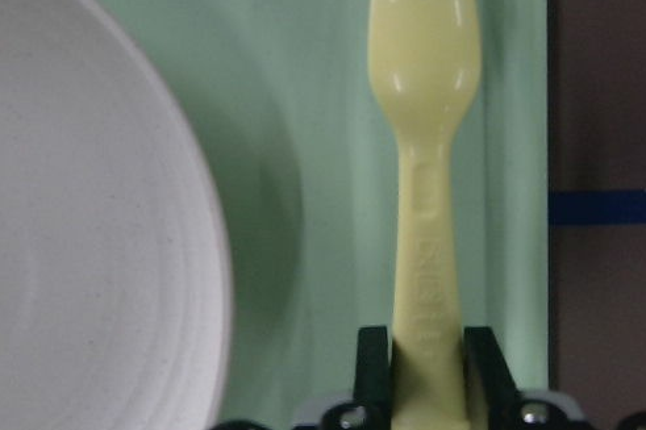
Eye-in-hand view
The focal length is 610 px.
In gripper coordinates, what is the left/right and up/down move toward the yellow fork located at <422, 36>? left by 0.1 cm and up by 8.6 cm
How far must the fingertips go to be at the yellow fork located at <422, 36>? about 8.7 cm
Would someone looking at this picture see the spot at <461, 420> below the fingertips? yes
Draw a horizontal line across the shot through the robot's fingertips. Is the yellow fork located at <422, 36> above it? yes
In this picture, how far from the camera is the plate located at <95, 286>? about 17.9 cm
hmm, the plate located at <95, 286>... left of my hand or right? left
